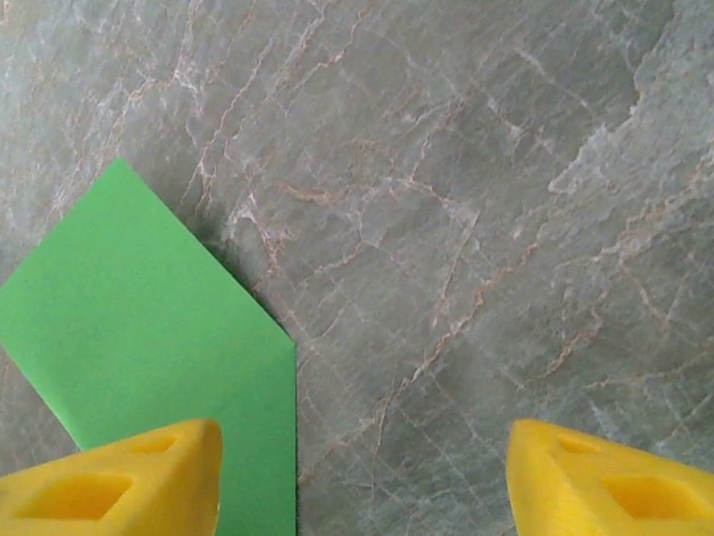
distance camera the point at <326, 297>
A: 82 mm B: 38 mm C: 18 mm D: 178 mm
D

For the log: distance between the point at <447, 431> and the point at <326, 297>?
A: 58 mm B: 32 mm
A

If I drew a straight line from the point at <290, 143> to the point at <252, 227>, how long would it be?
A: 146 mm B: 35 mm C: 17 mm D: 72 mm
B

Give me the range from the camera to the point at <290, 143>.
A: 287 mm B: 185 mm C: 119 mm
B

Is the point at <447, 431> less than 80 mm away from where the picture was taken?
A: Yes B: No
B

